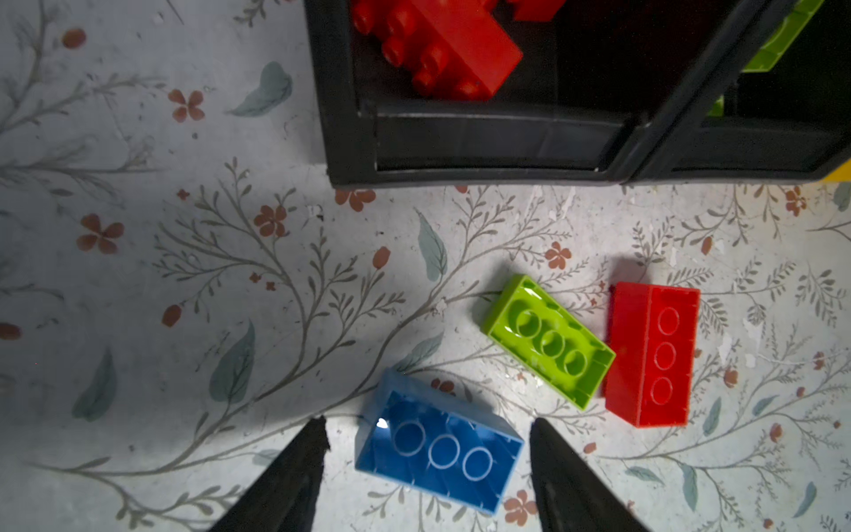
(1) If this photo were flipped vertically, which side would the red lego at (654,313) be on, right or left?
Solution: right
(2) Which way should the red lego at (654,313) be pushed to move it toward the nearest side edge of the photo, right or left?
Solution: right
